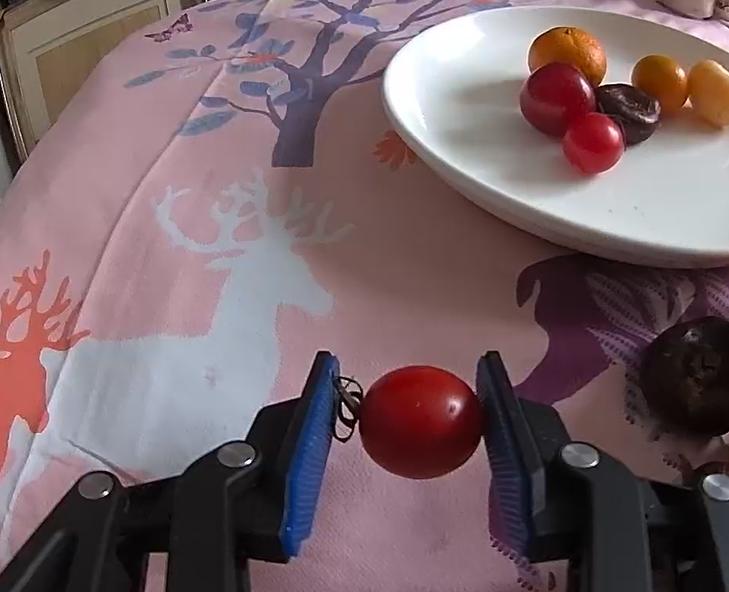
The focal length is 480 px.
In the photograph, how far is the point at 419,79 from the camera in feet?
0.81

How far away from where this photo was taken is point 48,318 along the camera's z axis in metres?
0.19

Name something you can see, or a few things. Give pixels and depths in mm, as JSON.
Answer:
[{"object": "white plate", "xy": [437, 112], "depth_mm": 241}, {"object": "red tomato", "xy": [421, 423], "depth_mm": 103}]

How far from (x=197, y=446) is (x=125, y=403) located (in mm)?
37

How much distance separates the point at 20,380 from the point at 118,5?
1115mm

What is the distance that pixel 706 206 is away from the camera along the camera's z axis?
180 millimetres

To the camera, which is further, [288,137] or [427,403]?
[288,137]

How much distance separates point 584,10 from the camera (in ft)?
0.91

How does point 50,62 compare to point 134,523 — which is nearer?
point 134,523

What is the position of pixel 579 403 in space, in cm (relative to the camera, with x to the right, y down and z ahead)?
(7.0, 3.7, 14.5)

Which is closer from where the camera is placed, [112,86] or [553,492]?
[553,492]

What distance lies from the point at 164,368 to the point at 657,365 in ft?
0.58

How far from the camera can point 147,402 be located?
164mm

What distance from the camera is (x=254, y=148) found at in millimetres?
263

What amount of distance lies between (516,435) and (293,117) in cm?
25.3

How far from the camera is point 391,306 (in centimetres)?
18.0

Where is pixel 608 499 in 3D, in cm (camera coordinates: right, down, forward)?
(3.7, 3.3, 6.3)

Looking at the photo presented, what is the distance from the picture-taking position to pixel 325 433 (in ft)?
0.34
